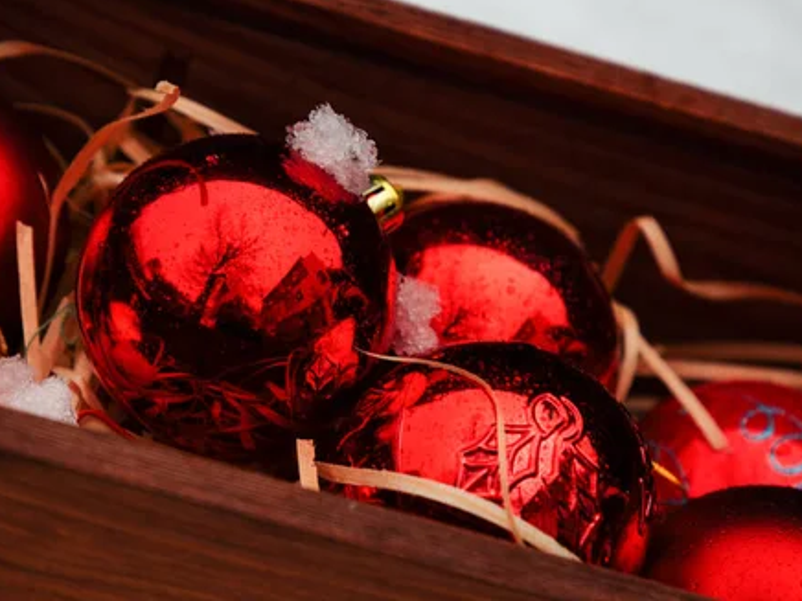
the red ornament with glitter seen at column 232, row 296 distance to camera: 12.6 in
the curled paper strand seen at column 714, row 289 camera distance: 16.3 in
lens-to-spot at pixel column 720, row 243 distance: 16.4 in
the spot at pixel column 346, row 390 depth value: 13.3 in
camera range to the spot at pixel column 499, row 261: 14.1 in
